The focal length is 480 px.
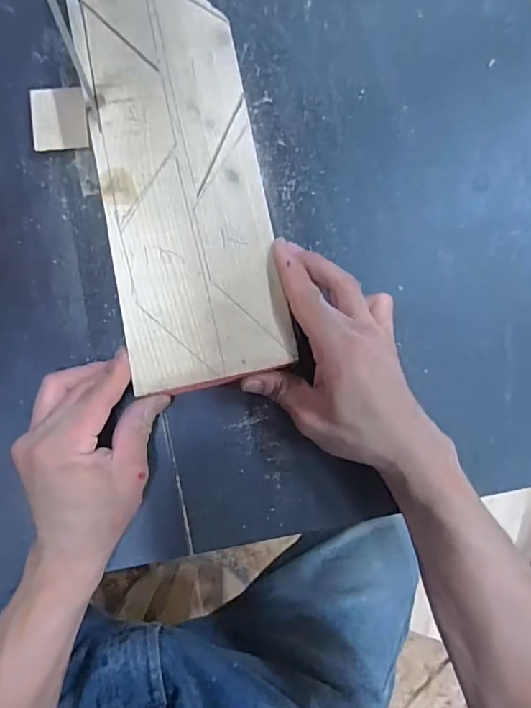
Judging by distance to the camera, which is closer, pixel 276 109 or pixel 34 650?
pixel 34 650

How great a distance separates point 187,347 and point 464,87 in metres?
0.299

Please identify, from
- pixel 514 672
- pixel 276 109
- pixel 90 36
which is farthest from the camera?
pixel 276 109

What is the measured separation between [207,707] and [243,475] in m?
0.216

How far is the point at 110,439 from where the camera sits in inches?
11.88

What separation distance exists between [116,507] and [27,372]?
13.3 cm

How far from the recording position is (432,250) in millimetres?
385

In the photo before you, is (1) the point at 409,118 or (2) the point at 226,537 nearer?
(2) the point at 226,537

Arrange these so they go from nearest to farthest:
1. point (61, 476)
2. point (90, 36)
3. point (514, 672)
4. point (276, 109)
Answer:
point (61, 476), point (514, 672), point (90, 36), point (276, 109)

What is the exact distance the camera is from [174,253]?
1.068 ft

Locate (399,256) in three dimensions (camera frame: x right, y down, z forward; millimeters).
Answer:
(97, -72, 382)

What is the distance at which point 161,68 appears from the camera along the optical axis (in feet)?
1.121

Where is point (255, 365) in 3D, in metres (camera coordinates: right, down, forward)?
(-0.009, 0.009, 0.319)

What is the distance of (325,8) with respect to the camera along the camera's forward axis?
40.6cm

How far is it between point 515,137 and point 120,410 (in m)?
0.362

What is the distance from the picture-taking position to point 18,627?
0.872 ft

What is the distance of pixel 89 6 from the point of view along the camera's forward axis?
13.53 inches

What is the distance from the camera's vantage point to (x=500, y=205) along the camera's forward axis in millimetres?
393

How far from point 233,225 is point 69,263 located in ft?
0.427

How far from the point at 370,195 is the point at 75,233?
0.227 metres

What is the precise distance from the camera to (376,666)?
0.463 m

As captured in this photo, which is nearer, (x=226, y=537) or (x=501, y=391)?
(x=226, y=537)

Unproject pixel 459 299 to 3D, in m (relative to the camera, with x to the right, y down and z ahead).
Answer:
(0.139, -0.039, 0.378)
